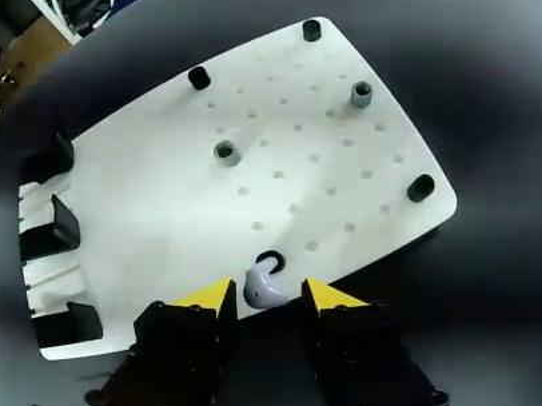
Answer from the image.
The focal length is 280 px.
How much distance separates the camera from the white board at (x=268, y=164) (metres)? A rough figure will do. Looks like 0.15 m.
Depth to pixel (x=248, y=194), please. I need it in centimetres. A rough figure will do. Maybe 14 cm.
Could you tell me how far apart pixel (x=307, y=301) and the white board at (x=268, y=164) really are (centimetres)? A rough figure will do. Estimated: 7 cm.
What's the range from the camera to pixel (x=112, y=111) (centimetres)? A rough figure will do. Roughly 19 cm from the viewpoint.
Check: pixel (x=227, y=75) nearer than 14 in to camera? Yes
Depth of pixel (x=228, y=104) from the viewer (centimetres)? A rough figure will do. The camera is 16 cm from pixel (x=228, y=104).
